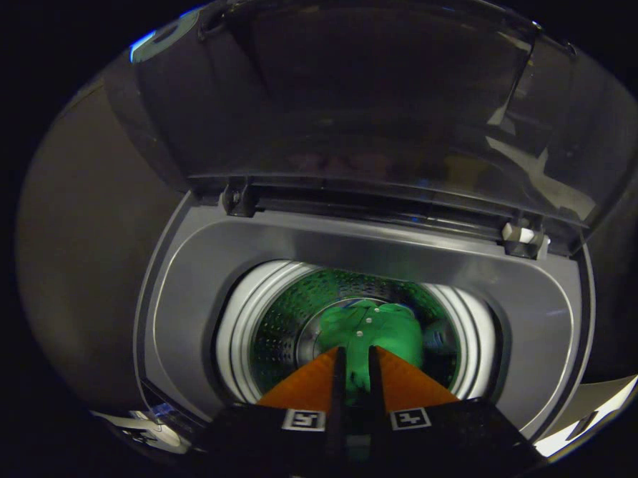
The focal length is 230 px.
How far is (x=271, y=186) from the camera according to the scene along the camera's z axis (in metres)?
0.165

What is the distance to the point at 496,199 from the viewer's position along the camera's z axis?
111 millimetres

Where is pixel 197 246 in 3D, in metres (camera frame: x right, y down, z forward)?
(-0.105, 0.005, 0.180)

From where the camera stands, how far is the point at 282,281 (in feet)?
0.677

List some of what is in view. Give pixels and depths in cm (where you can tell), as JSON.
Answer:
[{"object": "open top-loading washing machine", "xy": [366, 259], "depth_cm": 16.5}, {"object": "perforated steel drum", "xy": [273, 330]}, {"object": "lid hinges", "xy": [237, 198], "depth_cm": 17.9}, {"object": "white drum ring", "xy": [237, 323]}, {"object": "green garment", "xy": [370, 330]}]

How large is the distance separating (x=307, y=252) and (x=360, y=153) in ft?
0.314

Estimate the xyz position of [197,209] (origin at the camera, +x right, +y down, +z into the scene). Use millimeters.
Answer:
(-113, -32, 193)

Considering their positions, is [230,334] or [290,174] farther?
[230,334]

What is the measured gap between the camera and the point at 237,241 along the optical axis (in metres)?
0.190

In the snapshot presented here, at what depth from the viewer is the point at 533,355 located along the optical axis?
10.2 centimetres

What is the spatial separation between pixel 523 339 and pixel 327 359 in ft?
0.539

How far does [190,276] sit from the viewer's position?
0.593ft

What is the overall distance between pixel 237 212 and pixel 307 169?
0.071 metres

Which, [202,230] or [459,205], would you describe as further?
[202,230]

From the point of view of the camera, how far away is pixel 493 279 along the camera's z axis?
5.41 inches

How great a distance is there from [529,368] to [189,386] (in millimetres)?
285

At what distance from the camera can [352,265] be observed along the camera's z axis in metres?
0.178

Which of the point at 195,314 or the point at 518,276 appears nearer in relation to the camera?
the point at 518,276
